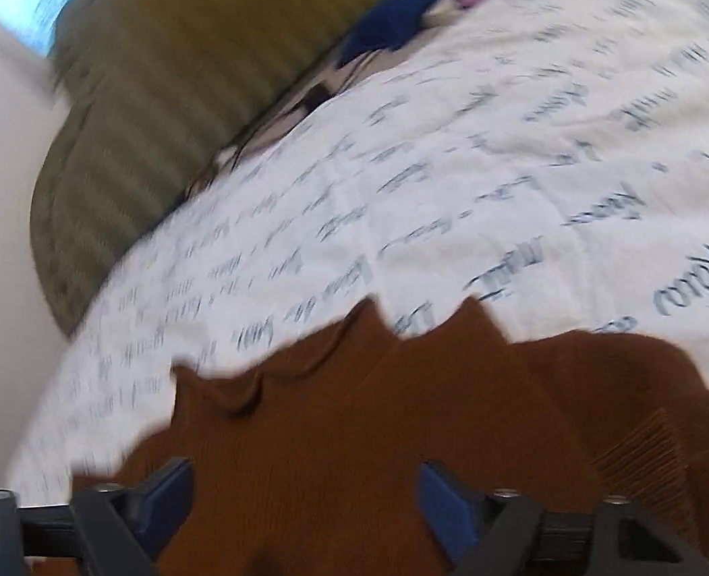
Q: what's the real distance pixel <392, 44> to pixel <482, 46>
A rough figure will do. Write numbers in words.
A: fifty centimetres
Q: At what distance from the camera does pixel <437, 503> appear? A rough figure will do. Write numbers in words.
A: eleven centimetres
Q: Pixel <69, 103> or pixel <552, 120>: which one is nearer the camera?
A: pixel <552, 120>
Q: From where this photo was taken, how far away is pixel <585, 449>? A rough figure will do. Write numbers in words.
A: fifteen centimetres
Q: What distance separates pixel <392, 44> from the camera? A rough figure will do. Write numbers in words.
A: eighty-seven centimetres
